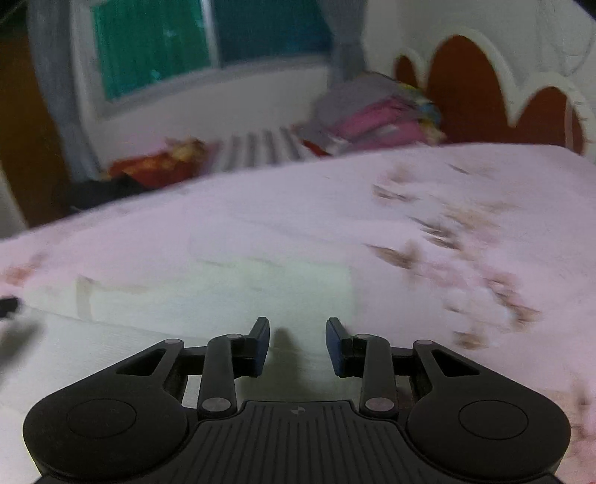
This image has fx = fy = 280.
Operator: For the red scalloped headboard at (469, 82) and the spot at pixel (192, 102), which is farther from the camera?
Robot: The spot at pixel (192, 102)
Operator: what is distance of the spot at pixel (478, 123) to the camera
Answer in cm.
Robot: 87 cm
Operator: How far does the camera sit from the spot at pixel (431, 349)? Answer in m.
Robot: 0.08 m
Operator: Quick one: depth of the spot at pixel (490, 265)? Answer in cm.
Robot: 20 cm
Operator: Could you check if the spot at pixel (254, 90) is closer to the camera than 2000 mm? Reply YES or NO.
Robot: YES
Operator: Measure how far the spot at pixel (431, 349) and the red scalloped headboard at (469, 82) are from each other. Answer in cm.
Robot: 127 cm
